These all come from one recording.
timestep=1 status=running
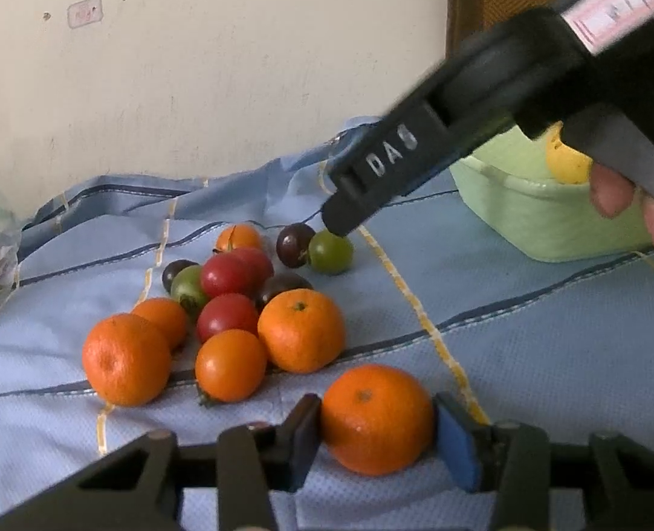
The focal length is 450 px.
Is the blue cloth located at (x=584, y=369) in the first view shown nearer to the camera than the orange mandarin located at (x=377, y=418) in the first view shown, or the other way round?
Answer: orange mandarin
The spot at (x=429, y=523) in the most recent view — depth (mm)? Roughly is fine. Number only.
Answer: 119
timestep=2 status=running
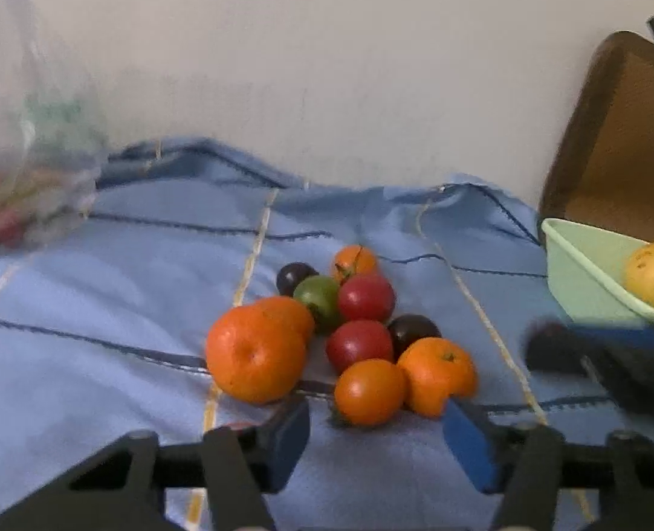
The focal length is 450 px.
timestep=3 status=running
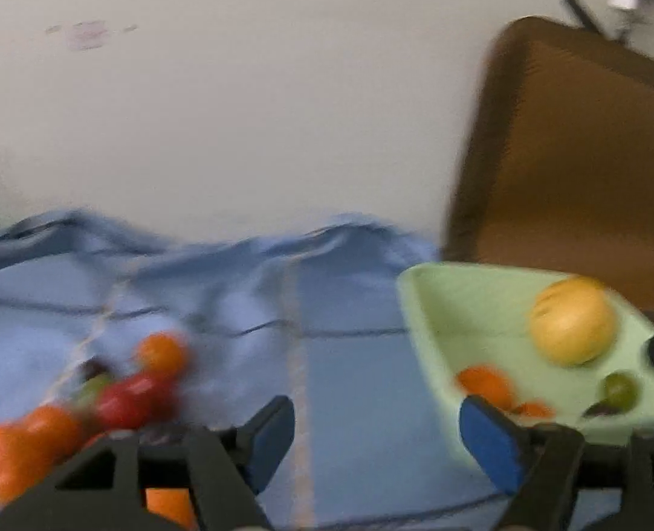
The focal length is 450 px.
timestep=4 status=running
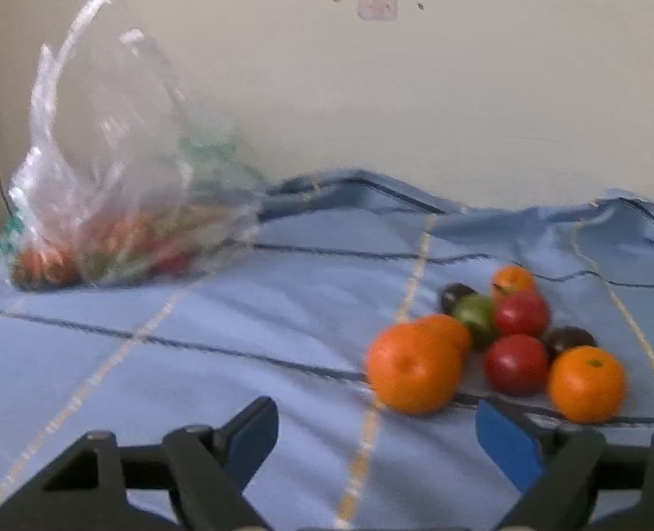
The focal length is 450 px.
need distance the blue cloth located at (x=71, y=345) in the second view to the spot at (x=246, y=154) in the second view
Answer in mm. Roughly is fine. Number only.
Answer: 263
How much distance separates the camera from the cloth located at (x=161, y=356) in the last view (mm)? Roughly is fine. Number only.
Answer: 240
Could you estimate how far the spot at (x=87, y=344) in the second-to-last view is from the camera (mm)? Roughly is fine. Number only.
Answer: 275
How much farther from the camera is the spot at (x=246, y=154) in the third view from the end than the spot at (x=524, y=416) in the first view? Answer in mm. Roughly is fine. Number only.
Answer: 260
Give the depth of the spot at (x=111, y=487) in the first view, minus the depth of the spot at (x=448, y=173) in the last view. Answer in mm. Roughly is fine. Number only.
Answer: -340
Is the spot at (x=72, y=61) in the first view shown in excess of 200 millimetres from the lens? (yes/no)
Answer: yes
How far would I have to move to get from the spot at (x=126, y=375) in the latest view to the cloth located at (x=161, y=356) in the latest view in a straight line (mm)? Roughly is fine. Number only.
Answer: 24
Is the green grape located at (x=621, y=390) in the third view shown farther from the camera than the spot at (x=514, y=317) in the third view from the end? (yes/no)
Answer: no
